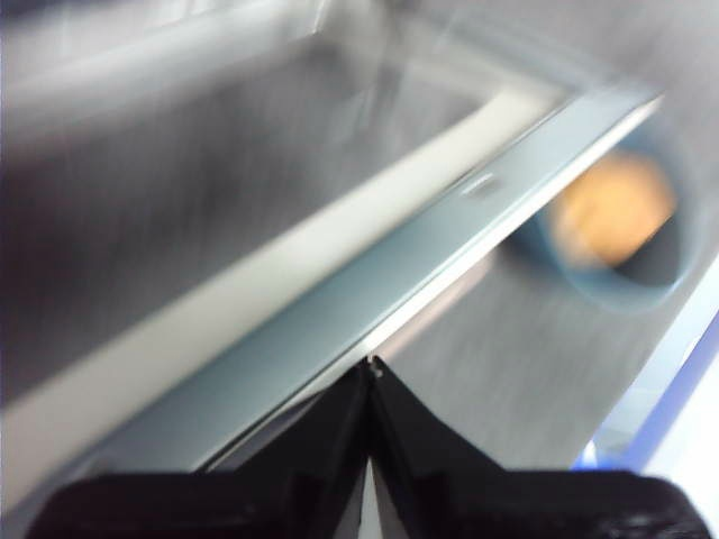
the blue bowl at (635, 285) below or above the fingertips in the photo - above
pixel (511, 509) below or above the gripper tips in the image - below
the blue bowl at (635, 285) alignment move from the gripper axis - 6.2 in right / 1.7 in down
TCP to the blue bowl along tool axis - 6.9 in
